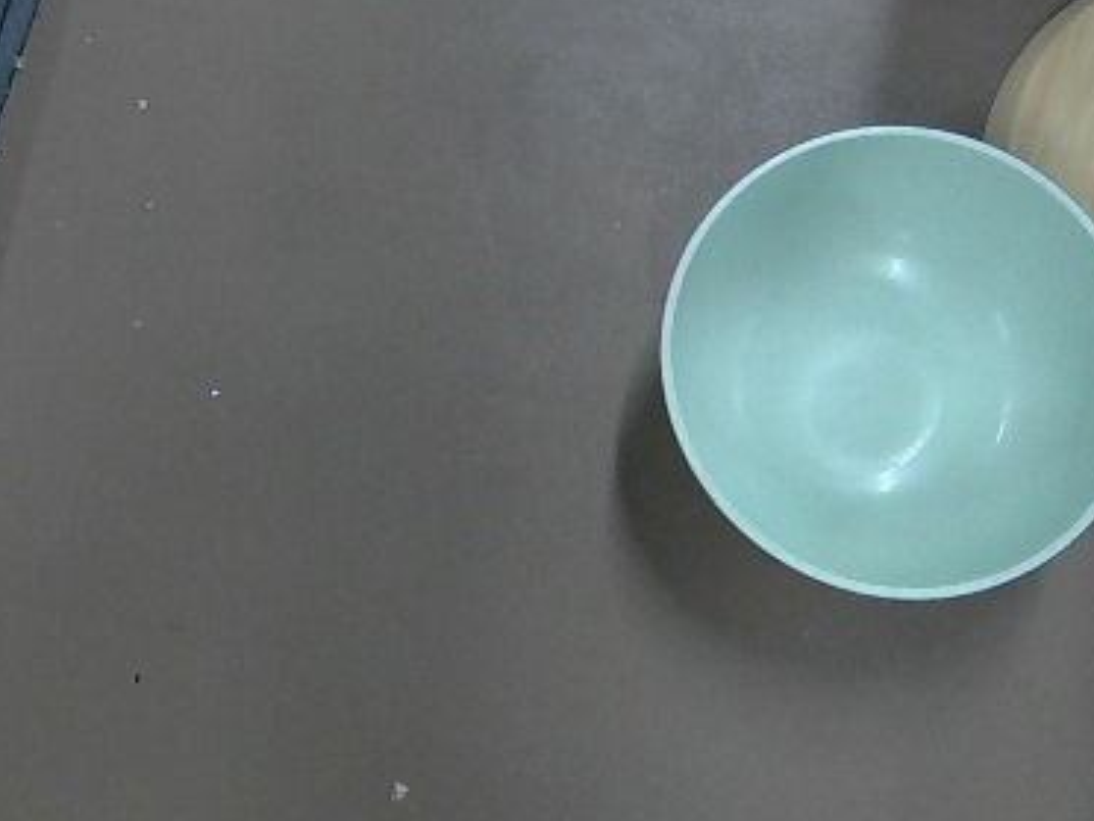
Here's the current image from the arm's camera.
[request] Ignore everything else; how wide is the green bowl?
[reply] Maybe 5.2 inches.
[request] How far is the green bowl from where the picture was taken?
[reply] About 16.5 inches from the camera.
